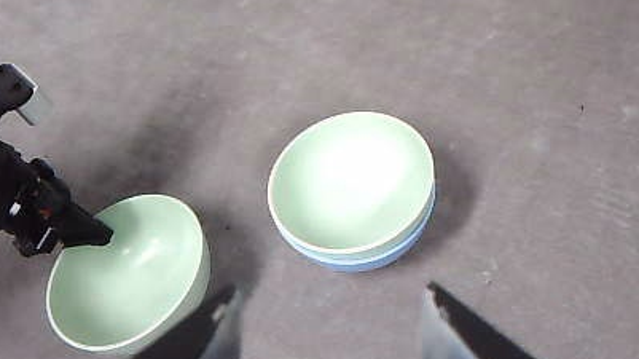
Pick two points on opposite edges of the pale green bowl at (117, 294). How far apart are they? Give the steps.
True size: about 13.5 cm
Opposite edges: (66, 340), (194, 213)
Apparent size = sqrt((194 - 66)^2 + (340 - 213)^2) = 180 px
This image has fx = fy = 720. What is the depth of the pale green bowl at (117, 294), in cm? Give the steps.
Depth = focal length * true size / apparent size = 720 * 13.5 / 180 = 54.0 cm
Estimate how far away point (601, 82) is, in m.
0.66
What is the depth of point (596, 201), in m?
0.59
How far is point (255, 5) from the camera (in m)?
0.79
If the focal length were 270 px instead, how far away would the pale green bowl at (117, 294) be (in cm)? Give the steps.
Depth = focal length * true size / apparent size = 270 * 13.5 / 180 = 20.2 cm
